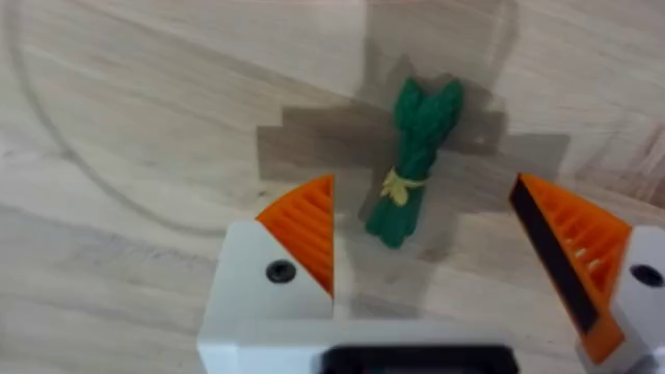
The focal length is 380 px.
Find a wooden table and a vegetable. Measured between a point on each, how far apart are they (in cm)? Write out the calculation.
Wooden table: at (135, 124), depth ~ 21.7 cm
Vegetable: at (414, 161), depth ~ 21.1 cm
Gap across the image ~ 16.0 cm
Depth gap = 21.7 - 21.1 = 0.6 cm
Total distance = sqrt(gap across the image**2 + depth gap**2) = sqrt(16.0**2 + 0.6**2) = 16.0 cm
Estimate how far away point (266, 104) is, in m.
0.213
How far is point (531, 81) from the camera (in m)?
0.209
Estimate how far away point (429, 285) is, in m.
0.266
